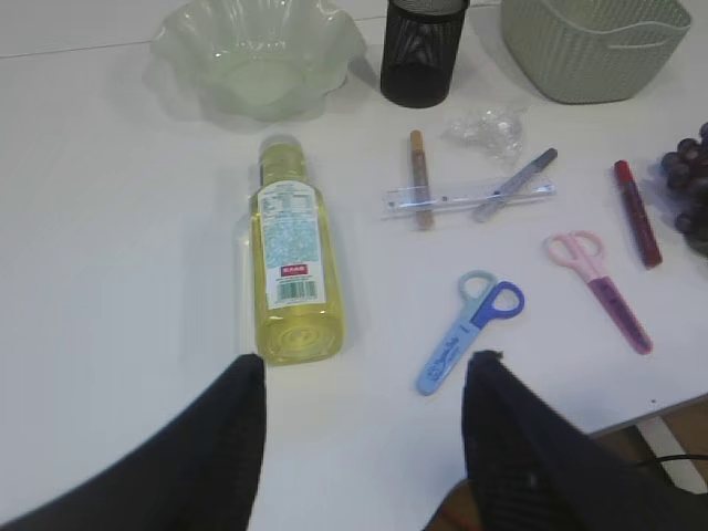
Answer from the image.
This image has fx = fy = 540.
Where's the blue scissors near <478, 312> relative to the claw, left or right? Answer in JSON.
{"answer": "right"}
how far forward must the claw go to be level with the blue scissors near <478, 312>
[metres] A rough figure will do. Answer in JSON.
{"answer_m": 0.27}
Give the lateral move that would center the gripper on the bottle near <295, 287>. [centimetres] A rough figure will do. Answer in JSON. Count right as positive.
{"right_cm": -4}
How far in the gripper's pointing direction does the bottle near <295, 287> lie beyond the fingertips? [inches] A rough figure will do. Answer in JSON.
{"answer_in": 9}
